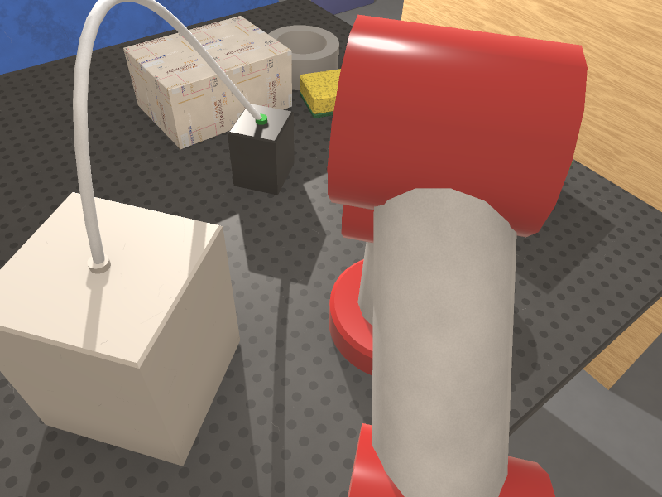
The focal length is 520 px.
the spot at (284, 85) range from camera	714 millimetres
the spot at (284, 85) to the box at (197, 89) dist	133 millimetres
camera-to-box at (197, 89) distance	630 millimetres
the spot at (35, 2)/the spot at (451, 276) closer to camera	The spot at (451, 276)
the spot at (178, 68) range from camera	639 millimetres
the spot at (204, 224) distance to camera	366 millimetres
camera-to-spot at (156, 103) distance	661 millimetres
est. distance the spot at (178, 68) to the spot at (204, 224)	355 millimetres
